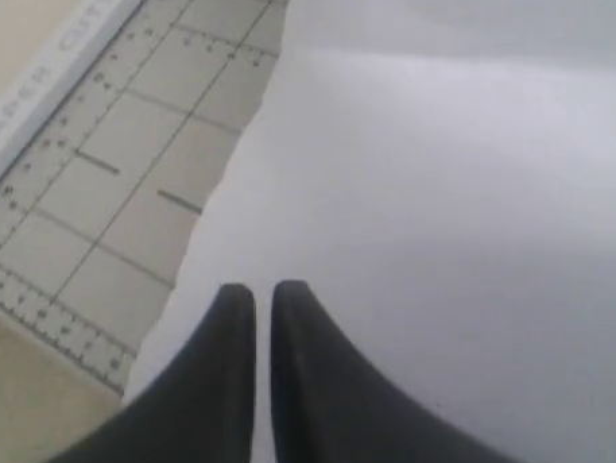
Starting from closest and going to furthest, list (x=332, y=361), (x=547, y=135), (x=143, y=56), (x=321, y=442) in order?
(x=321, y=442) < (x=332, y=361) < (x=547, y=135) < (x=143, y=56)

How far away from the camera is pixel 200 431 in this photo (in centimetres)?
7.0

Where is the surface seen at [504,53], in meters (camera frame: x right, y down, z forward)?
(0.055, -0.050, 0.184)

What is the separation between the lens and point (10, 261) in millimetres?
196

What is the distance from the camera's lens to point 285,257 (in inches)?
6.91

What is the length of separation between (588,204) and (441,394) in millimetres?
57

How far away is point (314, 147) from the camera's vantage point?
187 millimetres

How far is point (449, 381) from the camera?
15.1 centimetres

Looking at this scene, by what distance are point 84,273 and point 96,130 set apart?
5.2 centimetres

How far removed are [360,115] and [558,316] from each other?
2.94 inches

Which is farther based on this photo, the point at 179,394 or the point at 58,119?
the point at 58,119

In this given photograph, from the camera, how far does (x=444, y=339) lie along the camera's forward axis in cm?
15.5

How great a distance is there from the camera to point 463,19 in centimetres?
18.9

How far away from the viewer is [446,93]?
18.4 cm

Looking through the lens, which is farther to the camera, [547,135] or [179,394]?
[547,135]

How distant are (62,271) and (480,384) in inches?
4.70

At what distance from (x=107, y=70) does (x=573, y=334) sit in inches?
6.59

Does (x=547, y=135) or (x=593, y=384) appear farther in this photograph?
(x=547, y=135)

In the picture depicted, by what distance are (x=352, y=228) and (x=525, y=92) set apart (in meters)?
0.059

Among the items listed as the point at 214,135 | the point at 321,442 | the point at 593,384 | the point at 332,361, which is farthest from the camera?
the point at 214,135

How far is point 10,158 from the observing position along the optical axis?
0.698 ft

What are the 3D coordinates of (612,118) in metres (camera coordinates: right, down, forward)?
(0.076, -0.029, 0.169)

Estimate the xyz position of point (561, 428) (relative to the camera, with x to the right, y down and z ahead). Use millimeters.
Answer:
(51, 40, 142)
